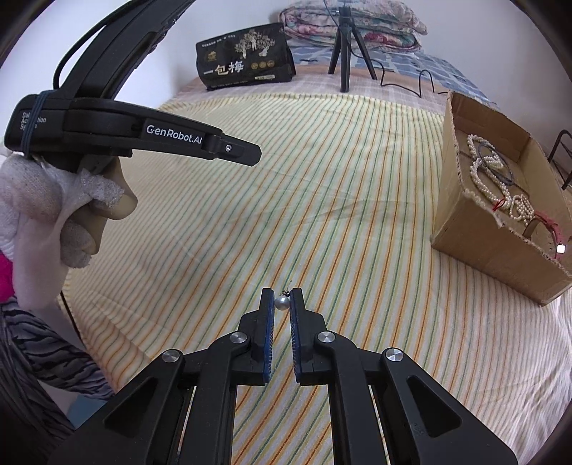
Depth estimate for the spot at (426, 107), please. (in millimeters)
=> 284 millimeters
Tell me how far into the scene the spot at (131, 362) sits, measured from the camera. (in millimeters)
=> 132 millimeters
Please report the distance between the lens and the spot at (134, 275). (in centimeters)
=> 18.3 centimeters
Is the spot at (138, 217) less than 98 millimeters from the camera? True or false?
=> false
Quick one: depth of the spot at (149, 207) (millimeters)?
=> 231 millimeters
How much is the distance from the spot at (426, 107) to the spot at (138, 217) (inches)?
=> 19.2 inches
